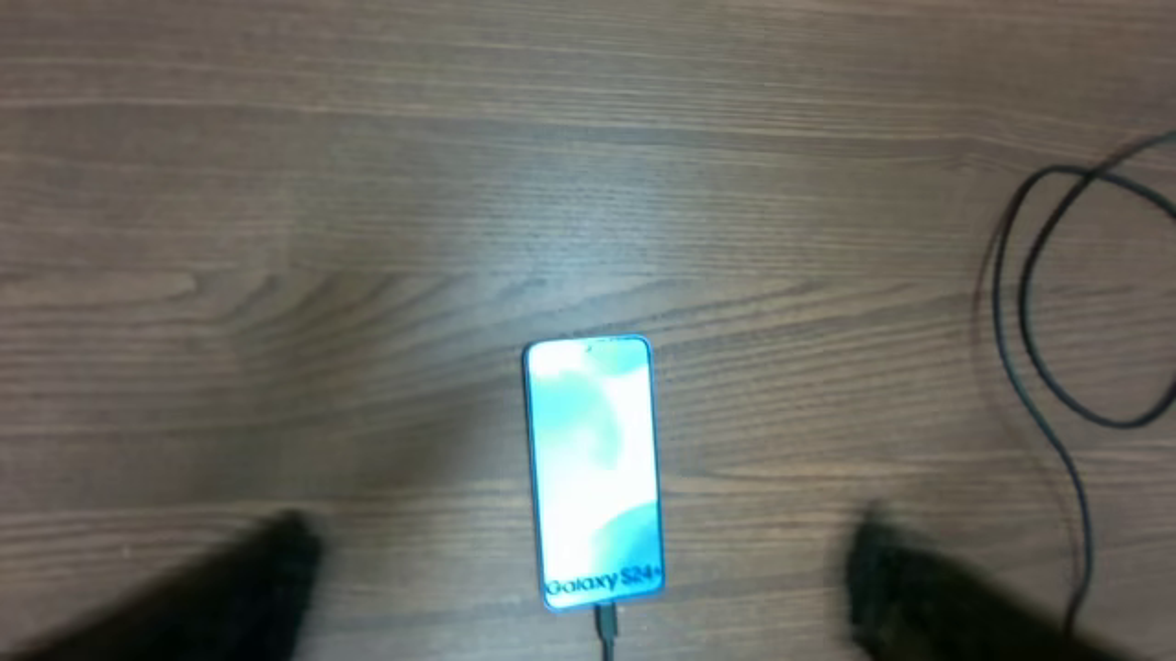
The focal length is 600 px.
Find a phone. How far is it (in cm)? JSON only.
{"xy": [590, 375], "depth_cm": 35.1}
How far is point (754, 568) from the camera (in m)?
0.386
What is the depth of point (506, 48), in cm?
34.6
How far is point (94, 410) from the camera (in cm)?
30.4
